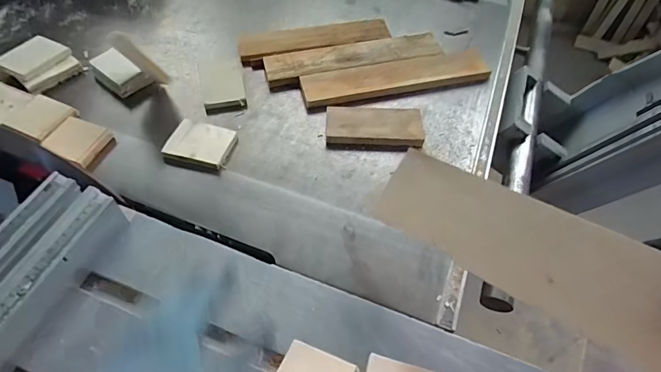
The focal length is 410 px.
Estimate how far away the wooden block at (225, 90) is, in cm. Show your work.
Endpoints: (219, 61), (219, 112)
Real span ≈ 8.1 cm
Span in pixels = 112 − 61 = 51 px
Distance from the camera = focal length × real span / span in pixels = 410 × 8.1 / 51 = 65.1 cm
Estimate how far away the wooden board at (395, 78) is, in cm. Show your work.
Endpoints: (301, 92), (485, 62)
Real span ≈ 30.2 cm
Span in pixels = √((485 − 301)² + (92 − 62)²) = 186 px
Distance from the camera = focal length × real span / span in pixels = 410 × 30.2 / 186 = 66.6 cm
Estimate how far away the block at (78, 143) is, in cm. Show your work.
Endpoints: (40, 144), (115, 141)
Real span ≈ 10.5 cm
Span in pixels = √((115 − 40)² + (144 − 141)²) = 75 px
Distance from the camera = focal length × real span / span in pixels = 410 × 10.5 / 75 = 57.4 cm
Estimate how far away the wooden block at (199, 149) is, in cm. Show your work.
Endpoints: (168, 138), (230, 153)
Real span ≈ 9.1 cm
Span in pixels = √((230 − 168)² + (153 − 138)²) = 64 px
Distance from the camera = focal length × real span / span in pixels = 410 × 9.1 / 64 = 58.3 cm
